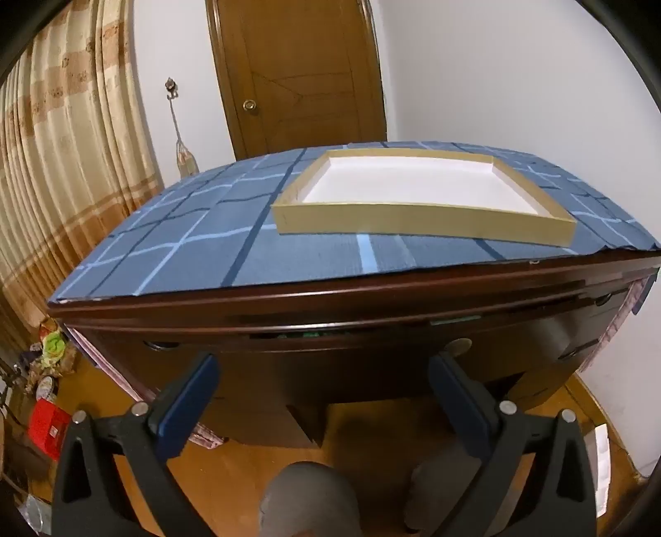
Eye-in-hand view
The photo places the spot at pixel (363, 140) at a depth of 58.6 in.
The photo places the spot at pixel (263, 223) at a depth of 10.5 in.
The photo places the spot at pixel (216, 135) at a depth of 49.4 in.
